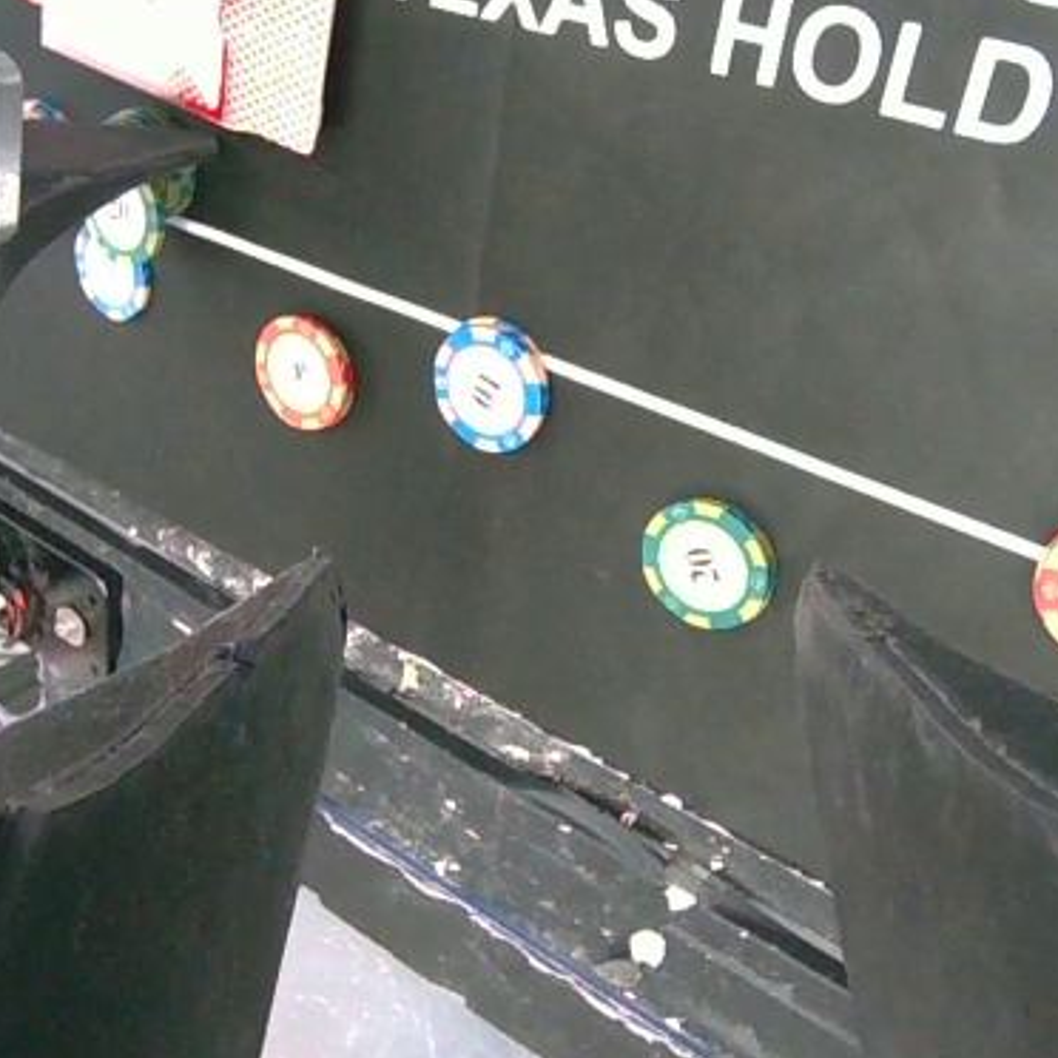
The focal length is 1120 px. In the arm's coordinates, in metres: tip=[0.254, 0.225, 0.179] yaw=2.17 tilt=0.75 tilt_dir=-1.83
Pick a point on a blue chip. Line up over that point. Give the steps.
Blue chip: pixel (490, 368)
Where the gripper would land: (911, 340)
Gap right in the picture: about -0.123 m
Gap up in the picture: about -0.021 m
Picture right, in the arm's axes = (cos(yaw), sin(yaw)) = (cos(2.17), sin(2.17)) = (-0.564, 0.826)
Picture up, in the arm's axes = (-sin(yaw), cos(yaw)) = (-0.826, -0.564)
Move = gap right * picture right + gap up * picture up = -0.123 * (-0.564, 0.826) + (-0.021) * (-0.826, -0.564) = (0.087, -0.090) m
Target = tip + move = (0.254, 0.225) + (0.087, -0.090) = (0.341, 0.135) m
Distance to move = sqrt(0.087^2 + (-0.090)^2) = 0.125 m
Already lined up (within 0.02 m)? 0.125 >= 0.02, so no
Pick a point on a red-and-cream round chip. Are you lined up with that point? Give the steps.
Red-and-cream round chip: pixel (305, 368)
Where the gripper would land: (911, 340)
Gap right in the picture: about -0.201 m
Gap up in the picture: about -0.031 m
Picture right, in the arm's axes = (cos(yaw), sin(yaw)) = (cos(2.17), sin(2.17)) = (-0.564, 0.826)
Picture up, in the arm's axes = (-sin(yaw), cos(yaw)) = (-0.826, -0.564)
Move = gap right * picture right + gap up * picture up = -0.201 * (-0.564, 0.826) + (-0.031) * (-0.826, -0.564) = (0.139, -0.149) m
Target = tip + move = (0.254, 0.225) + (0.139, -0.149) = (0.393, 0.076) m
Distance to move = sqrt(0.139^2 + (-0.149)^2) = 0.204 m
Lined up (within 0.02 m)? 0.204 >= 0.02, so no
